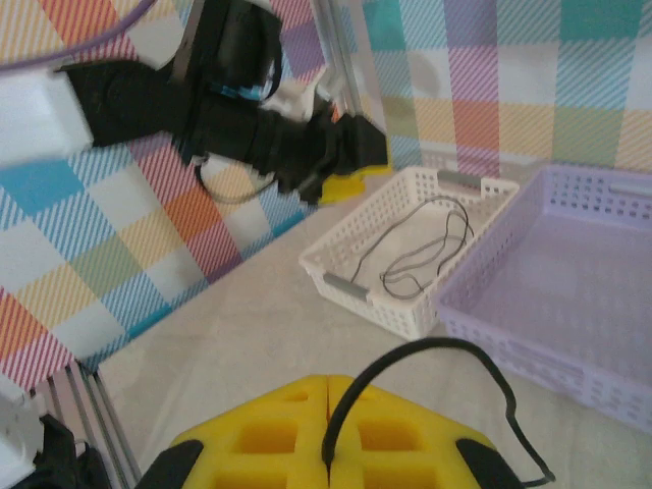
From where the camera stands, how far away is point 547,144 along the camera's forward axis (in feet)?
2.05

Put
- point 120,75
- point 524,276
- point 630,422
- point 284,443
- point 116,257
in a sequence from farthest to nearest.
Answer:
point 116,257 > point 524,276 > point 630,422 > point 120,75 > point 284,443

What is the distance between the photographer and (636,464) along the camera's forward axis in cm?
35.7

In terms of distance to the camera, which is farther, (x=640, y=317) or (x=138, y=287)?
(x=138, y=287)

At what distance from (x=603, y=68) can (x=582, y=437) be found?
1.472 feet

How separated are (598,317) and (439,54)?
0.48 metres

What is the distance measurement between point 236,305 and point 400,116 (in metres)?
0.50

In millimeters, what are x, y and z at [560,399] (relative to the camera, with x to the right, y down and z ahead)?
(252, 162, 417)

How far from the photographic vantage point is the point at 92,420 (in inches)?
22.76

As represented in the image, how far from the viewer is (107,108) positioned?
27.1cm

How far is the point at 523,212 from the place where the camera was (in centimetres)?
59.4

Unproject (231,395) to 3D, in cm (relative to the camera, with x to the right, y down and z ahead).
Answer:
(-12.2, 20.4, 54.3)

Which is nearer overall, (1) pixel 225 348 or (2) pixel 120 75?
(2) pixel 120 75

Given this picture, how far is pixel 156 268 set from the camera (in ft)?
2.43

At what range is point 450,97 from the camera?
2.322ft

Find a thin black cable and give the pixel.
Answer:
(438,343)

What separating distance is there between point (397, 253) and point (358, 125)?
0.34 metres

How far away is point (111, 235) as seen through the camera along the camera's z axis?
2.208ft
